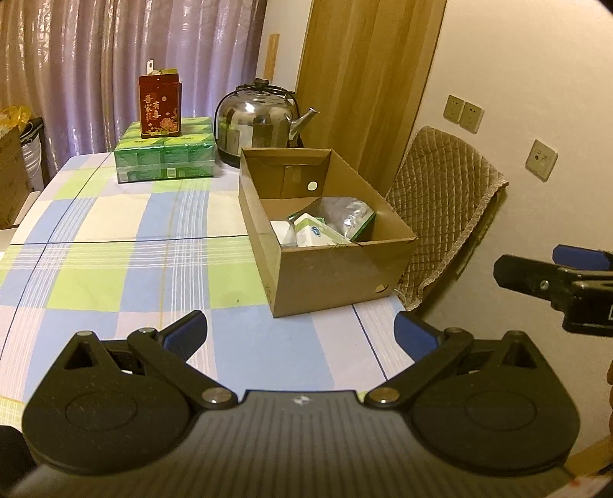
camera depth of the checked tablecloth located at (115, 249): 46 centimetres
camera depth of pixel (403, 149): 109 centimetres
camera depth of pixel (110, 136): 130 centimetres
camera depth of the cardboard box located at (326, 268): 38 centimetres
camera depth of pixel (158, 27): 106 centimetres
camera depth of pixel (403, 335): 12 centimetres
